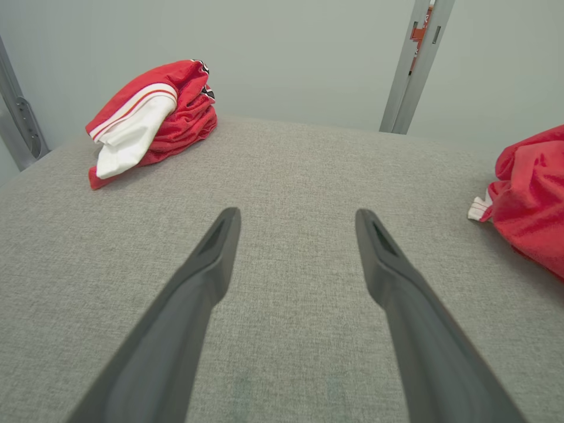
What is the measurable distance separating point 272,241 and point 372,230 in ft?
0.47

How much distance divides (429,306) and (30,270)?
0.25 metres

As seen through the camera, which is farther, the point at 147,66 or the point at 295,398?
the point at 147,66

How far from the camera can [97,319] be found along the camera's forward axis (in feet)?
0.59

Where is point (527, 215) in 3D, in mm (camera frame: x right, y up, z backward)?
(189, -3, -209)

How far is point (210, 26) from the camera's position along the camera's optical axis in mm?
623

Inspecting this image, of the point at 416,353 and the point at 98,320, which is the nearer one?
the point at 416,353

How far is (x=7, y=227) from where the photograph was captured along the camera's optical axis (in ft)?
0.78

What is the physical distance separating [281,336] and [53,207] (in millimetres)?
232

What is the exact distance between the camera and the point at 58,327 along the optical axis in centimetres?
17.5

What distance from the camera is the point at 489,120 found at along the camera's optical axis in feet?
2.26

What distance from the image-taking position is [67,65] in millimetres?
708

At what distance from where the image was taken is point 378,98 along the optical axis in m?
0.69

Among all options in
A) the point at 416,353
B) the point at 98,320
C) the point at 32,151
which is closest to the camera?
the point at 416,353

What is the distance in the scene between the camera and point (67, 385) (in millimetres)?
153

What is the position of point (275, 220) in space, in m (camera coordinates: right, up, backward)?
(-0.005, -0.007, -0.248)

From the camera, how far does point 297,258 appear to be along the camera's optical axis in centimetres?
21.8

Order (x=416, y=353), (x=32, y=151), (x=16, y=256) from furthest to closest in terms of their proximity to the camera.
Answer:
(x=32, y=151)
(x=16, y=256)
(x=416, y=353)

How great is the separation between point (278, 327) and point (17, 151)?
3.007ft

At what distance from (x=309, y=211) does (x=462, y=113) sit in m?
0.65

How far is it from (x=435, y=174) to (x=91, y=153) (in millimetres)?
402

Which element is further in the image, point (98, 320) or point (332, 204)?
point (332, 204)

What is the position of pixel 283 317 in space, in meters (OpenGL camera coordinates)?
(0.002, -0.067, -0.185)
